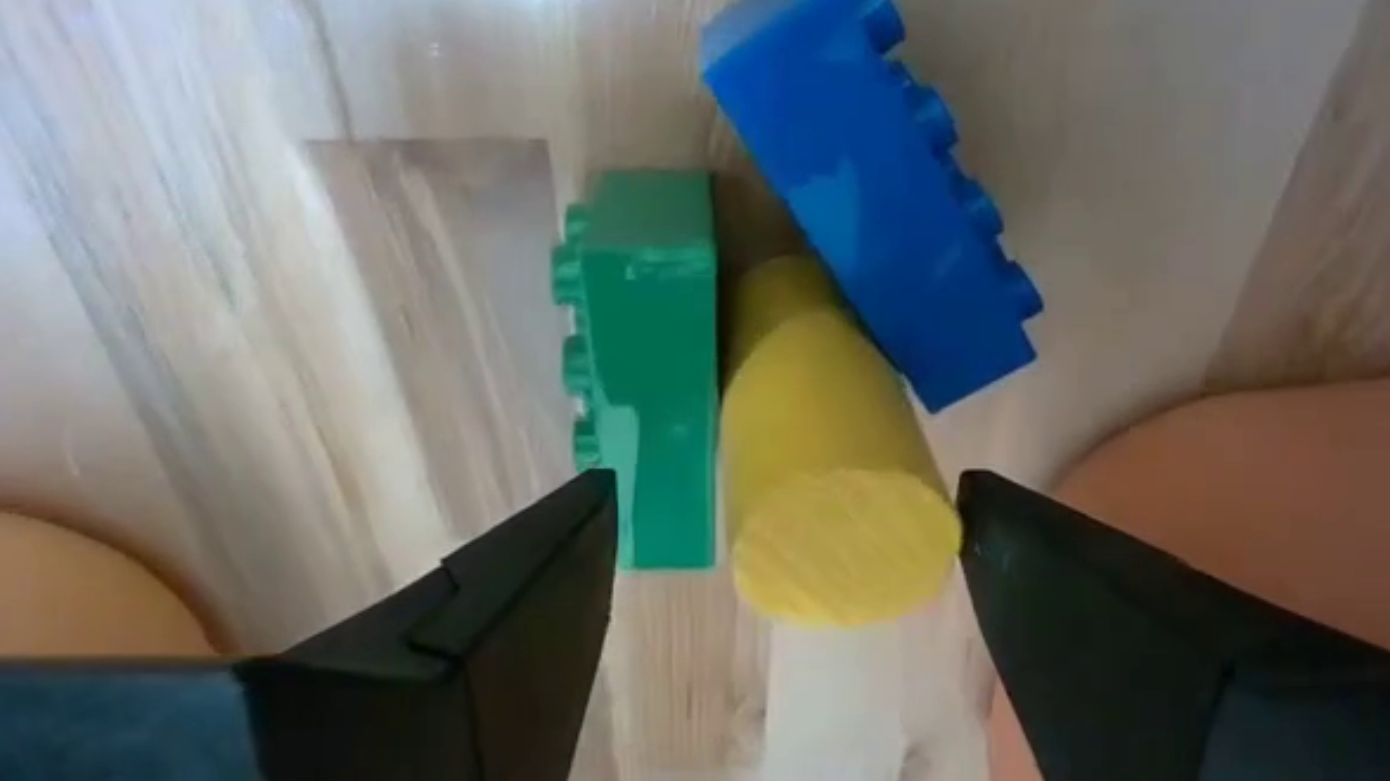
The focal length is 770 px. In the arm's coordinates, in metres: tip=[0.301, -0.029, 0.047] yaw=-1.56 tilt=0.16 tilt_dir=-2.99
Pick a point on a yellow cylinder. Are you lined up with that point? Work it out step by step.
Yellow cylinder: pixel (820, 467)
Spot straight below the gripper: (790, 500)
Gap right in the image ~ 0.001 m
Gap up in the image ~ 0.015 m
Image right, in the arm's axes = (cos(yaw), sin(yaw)) = (cos(-1.56), sin(-1.56)) = (0.011, -1.000)
Image up, in the arm's axes = (-sin(yaw), cos(yaw)) = (1.000, 0.011)
Move = gap right * image right + gap up * image up = 0.001 * (0.011, -1.000) + 0.015 * (1.000, 0.011) = (0.015, -0.001) m
New position = tip + move = (0.301, -0.029) + (0.015, -0.001) = (0.316, -0.030) m
Distance to move = sqrt(0.015**2 + (-0.001)**2) = 0.015 m
Lined up (within 0.02 m)? 0.015 < 0.02, so yes
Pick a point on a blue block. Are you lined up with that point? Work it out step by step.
Blue block: pixel (867, 171)
Spot straight below the gripper: (790, 500)
Gap right in the image ~ 0.008 m
Gap up in the image ~ 0.044 m
Image right, in the arm's axes = (cos(yaw), sin(yaw)) = (cos(-1.56), sin(-1.56)) = (0.011, -1.000)
Image up, in the arm's axes = (-sin(yaw), cos(yaw)) = (1.000, 0.011)
Move = gap right * image right + gap up * image up = 0.008 * (0.011, -1.000) + 0.044 * (1.000, 0.011) = (0.044, -0.008) m
New position = tip + move = (0.301, -0.029) + (0.044, -0.008) = (0.345, -0.037) m
Distance to move = sqrt(0.044**2 + (-0.008)**2) = 0.045 m
Lined up (within 0.02 m)? 0.045 >= 0.02, so no
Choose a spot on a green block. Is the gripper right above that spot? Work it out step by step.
Green block: pixel (642, 384)
Spot straight below the gripper: (790, 500)
Gap right in the image ~ -0.022 m
Gap up in the image ~ 0.012 m
Image right, in the arm's axes = (cos(yaw), sin(yaw)) = (cos(-1.56), sin(-1.56)) = (0.011, -1.000)
Image up, in the arm's axes = (-sin(yaw), cos(yaw)) = (1.000, 0.011)
Move = gap right * image right + gap up * image up = -0.022 * (0.011, -1.000) + 0.012 * (1.000, 0.011) = (0.012, 0.022) m
New position = tip + move = (0.301, -0.029) + (0.012, 0.022) = (0.313, -0.007) m
Distance to move = sqrt(0.012**2 + 0.022**2) = 0.025 m
Lined up (within 0.02 m)? 0.025 >= 0.02, so no
